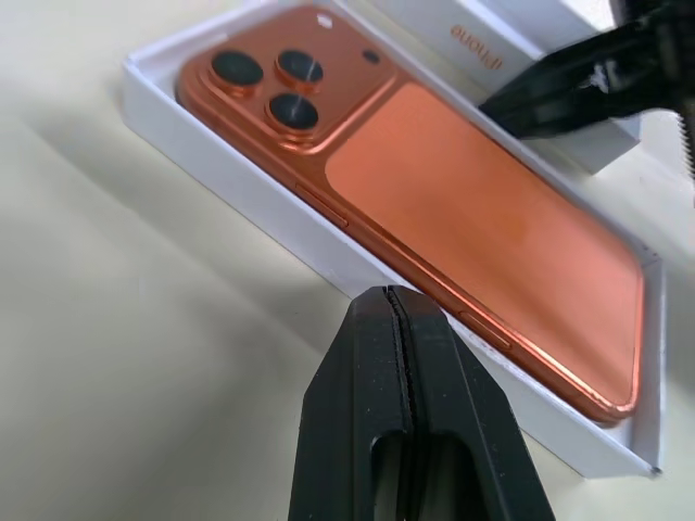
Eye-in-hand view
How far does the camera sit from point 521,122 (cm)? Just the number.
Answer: 17.1
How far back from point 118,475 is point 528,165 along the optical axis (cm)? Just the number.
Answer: 7.3
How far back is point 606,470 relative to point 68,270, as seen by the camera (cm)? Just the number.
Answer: 2.2
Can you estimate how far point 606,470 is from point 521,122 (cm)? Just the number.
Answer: 12.6
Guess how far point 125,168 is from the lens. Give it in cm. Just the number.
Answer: 11.5
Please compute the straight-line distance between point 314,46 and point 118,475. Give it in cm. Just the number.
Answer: 12.8
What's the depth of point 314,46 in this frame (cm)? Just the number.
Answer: 13.6
